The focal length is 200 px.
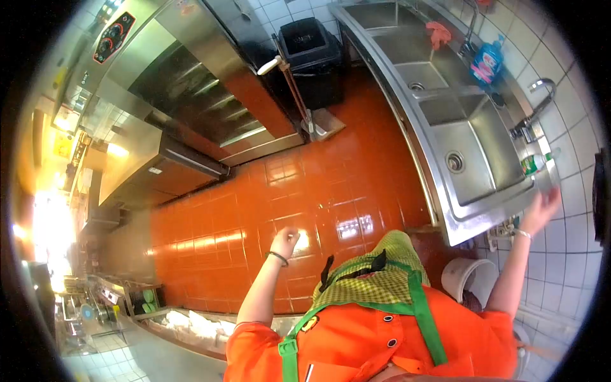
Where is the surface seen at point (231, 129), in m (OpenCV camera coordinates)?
(-0.477, -0.406, 1.038)

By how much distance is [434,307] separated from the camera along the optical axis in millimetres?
183

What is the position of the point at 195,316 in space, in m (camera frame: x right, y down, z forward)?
(-0.982, 1.010, 1.210)

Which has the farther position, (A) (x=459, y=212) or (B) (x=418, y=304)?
(A) (x=459, y=212)

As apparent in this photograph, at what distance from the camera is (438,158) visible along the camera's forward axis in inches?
20.44

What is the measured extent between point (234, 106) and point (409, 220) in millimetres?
1256

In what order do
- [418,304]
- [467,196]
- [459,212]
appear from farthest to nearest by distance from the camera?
[467,196]
[459,212]
[418,304]

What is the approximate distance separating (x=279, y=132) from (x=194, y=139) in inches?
22.49

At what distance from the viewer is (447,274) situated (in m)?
0.970

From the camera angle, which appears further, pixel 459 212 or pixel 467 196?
pixel 467 196

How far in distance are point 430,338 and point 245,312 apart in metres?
0.360

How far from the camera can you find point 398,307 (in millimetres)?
210

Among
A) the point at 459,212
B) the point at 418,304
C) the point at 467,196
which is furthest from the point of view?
the point at 467,196

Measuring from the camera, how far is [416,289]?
0.229m

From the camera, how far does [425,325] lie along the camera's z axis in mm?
168

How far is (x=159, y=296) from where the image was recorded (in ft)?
4.583

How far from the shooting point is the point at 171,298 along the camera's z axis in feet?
4.731

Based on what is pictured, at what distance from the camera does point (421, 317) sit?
0.593 ft

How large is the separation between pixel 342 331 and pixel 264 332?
181mm

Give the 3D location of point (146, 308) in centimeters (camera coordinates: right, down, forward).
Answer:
(-173.1, 116.6, 122.7)

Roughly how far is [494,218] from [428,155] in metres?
0.344

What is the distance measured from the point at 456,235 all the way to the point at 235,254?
1500 mm
